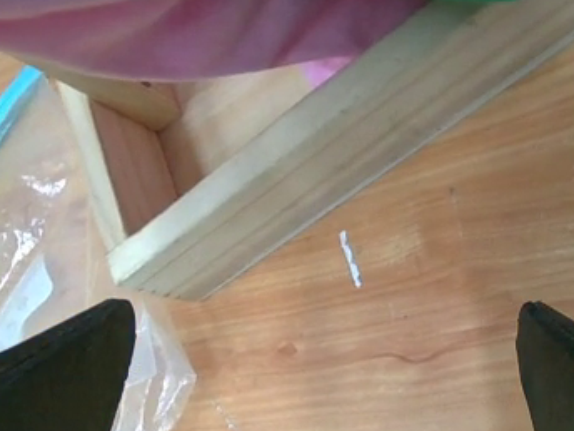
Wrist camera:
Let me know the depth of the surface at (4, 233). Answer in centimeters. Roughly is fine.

About 41 cm

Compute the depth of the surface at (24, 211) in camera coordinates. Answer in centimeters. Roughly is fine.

About 40 cm

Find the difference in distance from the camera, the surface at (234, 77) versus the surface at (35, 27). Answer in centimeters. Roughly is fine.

About 15 cm

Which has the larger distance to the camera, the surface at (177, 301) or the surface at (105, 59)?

The surface at (177, 301)

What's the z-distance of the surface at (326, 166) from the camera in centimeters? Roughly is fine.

About 25 cm

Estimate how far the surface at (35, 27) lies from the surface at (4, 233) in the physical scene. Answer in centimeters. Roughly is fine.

About 26 cm

